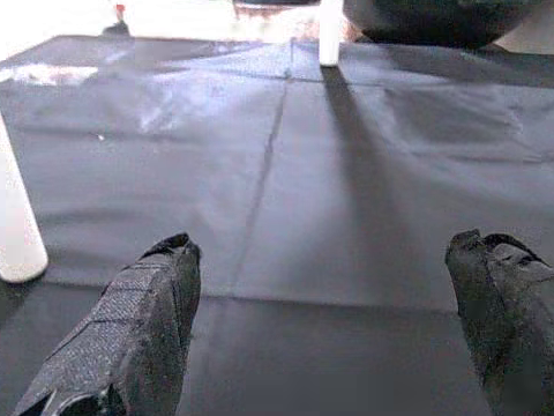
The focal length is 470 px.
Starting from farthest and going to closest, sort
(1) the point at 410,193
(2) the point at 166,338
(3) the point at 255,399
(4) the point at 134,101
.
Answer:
(4) the point at 134,101, (1) the point at 410,193, (3) the point at 255,399, (2) the point at 166,338

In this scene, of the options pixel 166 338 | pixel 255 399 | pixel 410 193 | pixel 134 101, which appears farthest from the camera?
pixel 134 101

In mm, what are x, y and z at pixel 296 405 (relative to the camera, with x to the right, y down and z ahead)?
(9, 86, 203)

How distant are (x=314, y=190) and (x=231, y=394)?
19.4 cm

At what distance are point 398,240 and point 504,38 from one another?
0.686 meters

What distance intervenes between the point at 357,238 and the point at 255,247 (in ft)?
0.227

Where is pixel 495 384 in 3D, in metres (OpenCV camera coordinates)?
(0.039, 0.031, 0.081)

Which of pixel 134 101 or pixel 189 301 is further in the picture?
pixel 134 101

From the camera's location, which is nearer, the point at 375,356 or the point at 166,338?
the point at 166,338

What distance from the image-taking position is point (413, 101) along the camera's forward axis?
54.0 cm

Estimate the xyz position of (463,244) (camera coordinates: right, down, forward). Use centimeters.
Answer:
(3.9, 0.8, 9.6)

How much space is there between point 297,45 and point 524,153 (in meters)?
0.379

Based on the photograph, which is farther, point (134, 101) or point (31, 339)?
point (134, 101)

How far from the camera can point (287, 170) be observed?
1.289 feet

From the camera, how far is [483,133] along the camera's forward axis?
0.473 metres

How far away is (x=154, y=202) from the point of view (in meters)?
0.344

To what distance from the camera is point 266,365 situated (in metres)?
0.220

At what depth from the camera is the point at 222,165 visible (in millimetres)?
396

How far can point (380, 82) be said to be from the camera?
589 mm

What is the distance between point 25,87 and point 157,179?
27.4cm

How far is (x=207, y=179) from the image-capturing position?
376 mm

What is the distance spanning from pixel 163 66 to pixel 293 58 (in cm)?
18.2

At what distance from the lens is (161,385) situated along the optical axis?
0.076 m
